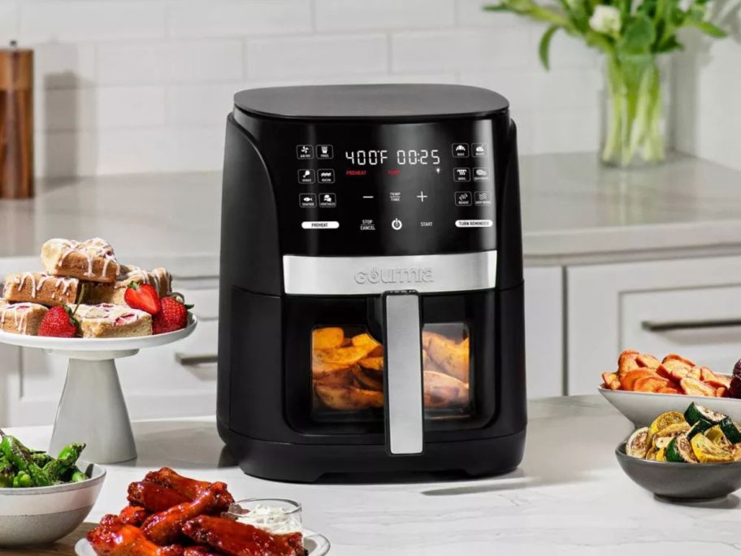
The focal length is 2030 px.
<question>From where this photo was taken, how far away is the glass bowl of dipping sauce at (269, 514)? Don't use digits.</question>
<answer>One hundred forty-nine centimetres.</answer>
<question>Teleop here, how wide is the black air fryer at (370, 283) so I can set the jaws? Don't use digits.</question>
<answer>Twenty-five centimetres.</answer>
<question>In actual size, not how it looks in the picture, is the air fryer top lid at (370, 101) or the glass bowl of dipping sauce at (269, 514) bigger?</question>
<answer>The air fryer top lid.</answer>
<question>The black air fryer at (370, 283) to the glass bowl of dipping sauce at (269, 514), how far? Don't use digits.</question>
<answer>Twenty-eight centimetres.</answer>
